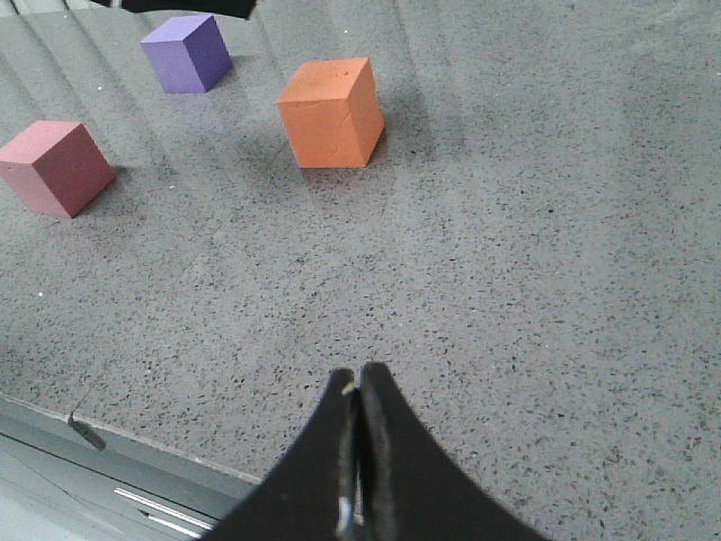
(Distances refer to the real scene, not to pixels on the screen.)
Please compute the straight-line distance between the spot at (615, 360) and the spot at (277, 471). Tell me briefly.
I'd say 24.4 centimeters.

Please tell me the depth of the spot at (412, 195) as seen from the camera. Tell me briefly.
Approximately 40.4 centimeters.

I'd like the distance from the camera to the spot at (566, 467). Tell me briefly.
About 24.6 centimeters.

